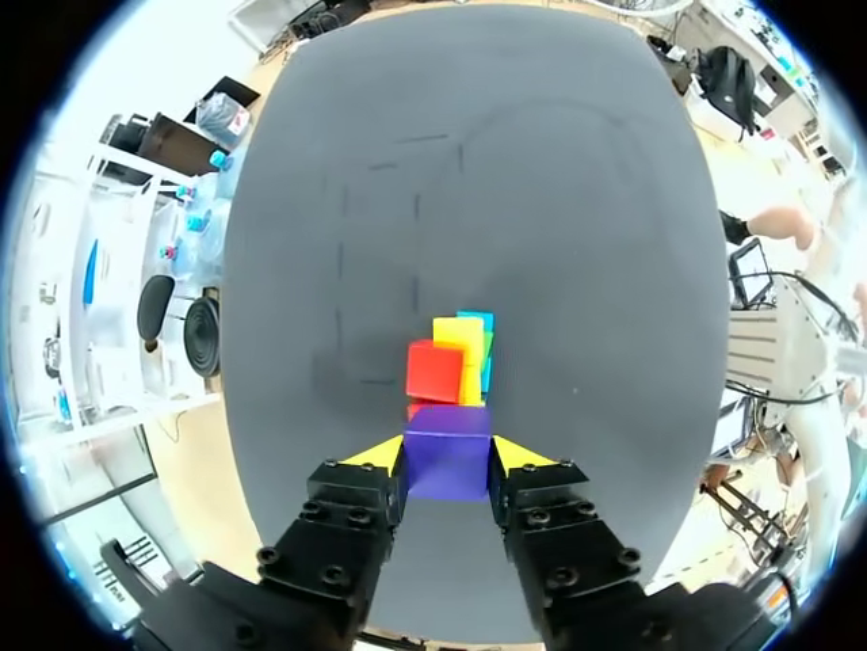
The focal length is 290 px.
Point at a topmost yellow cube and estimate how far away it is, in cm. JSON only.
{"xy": [455, 331], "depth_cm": 18.1}
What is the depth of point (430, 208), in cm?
26.9
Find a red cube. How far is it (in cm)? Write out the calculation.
Location: (435, 366)
Edges: (407, 368), (461, 374)
Size in pixels = √((461 - 407)² + (374 - 368)²) = 54 px
Real size ≈ 3.0 cm
Distance from the camera = focal length · real size / size in pixels = 290 · 3.0 / 54 = 16.1 cm
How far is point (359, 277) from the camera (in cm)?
28.1
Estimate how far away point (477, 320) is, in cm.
18.0
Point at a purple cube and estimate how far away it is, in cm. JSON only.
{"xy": [447, 441], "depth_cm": 9.1}
